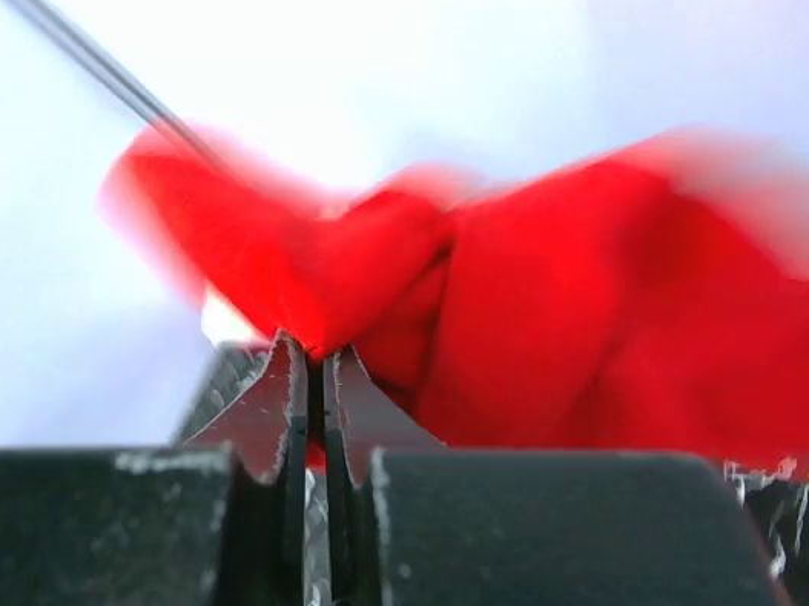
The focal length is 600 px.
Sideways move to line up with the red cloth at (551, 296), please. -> right by 0.06m
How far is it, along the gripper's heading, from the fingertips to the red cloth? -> 0.01m
